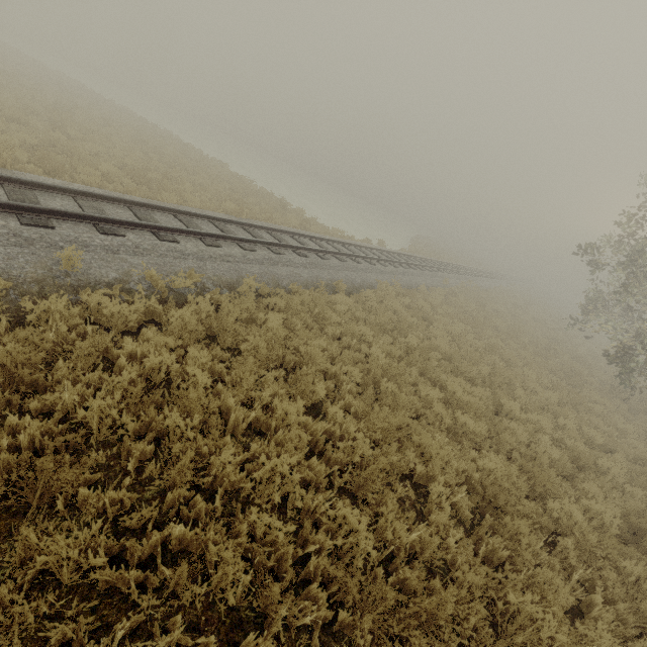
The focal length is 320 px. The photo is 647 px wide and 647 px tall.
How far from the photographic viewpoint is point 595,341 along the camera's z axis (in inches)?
1094

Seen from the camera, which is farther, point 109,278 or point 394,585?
point 109,278

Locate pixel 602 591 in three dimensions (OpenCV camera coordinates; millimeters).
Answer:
(4264, 4110, 4953)

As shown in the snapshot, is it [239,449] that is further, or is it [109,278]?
[109,278]

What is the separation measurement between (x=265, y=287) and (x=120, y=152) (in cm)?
1184

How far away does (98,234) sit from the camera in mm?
6762

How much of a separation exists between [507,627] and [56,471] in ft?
17.4

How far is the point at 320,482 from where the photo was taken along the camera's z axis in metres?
4.43

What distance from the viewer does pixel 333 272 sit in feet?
39.8

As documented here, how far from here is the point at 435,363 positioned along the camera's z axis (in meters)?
8.63

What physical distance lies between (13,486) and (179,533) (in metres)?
1.68

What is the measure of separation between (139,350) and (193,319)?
3.56 feet

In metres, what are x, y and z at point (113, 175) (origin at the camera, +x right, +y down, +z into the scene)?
(-7.29, -5.15, 11.24)

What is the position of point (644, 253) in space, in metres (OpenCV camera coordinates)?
(12.22, -2.68, 12.32)

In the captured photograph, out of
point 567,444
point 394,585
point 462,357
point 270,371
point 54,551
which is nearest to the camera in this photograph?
point 54,551

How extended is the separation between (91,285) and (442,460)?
22.4 feet

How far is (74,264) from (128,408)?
3.39 meters

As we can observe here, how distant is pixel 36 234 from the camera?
230 inches

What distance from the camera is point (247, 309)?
7.69 meters

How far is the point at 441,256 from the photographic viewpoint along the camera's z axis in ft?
105

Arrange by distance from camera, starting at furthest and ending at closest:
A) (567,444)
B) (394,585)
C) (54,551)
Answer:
(567,444) > (394,585) > (54,551)

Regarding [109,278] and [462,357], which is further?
[462,357]
